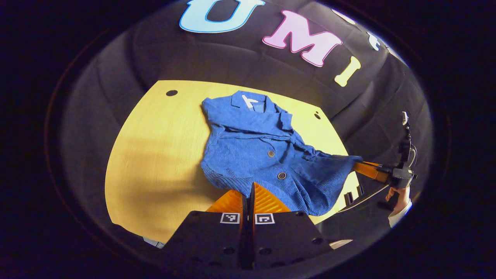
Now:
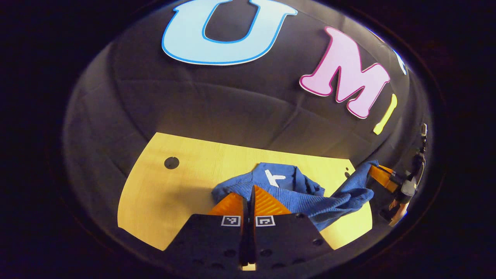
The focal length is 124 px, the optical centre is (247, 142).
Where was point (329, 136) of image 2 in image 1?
[293, 79]
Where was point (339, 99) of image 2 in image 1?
[293, 50]
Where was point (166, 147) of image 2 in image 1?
[167, 90]
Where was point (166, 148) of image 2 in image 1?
[168, 90]
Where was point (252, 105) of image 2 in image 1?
[231, 53]
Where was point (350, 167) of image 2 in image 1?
[323, 116]
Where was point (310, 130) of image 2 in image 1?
[275, 72]
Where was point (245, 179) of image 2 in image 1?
[227, 104]
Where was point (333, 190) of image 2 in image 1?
[303, 124]
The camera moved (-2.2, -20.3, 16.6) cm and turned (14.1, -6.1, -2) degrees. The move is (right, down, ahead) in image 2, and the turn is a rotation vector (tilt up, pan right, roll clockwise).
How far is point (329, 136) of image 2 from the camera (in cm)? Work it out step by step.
Same point in image 1: (293, 79)
Lens distortion: too large to triangulate
Depth ≈ 43.4 cm
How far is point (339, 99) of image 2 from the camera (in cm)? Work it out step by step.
Same point in image 1: (293, 50)
Lens distortion: too large to triangulate
Depth ≈ 27.6 cm
